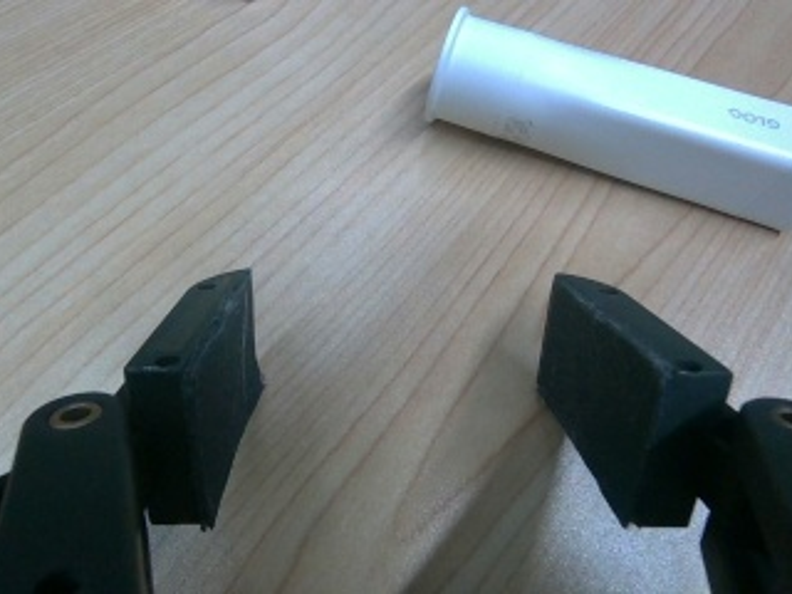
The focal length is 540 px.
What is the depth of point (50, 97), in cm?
14.3
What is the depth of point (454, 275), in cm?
11.7
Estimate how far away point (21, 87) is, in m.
0.145
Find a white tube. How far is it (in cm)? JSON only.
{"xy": [728, 149], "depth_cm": 11.3}
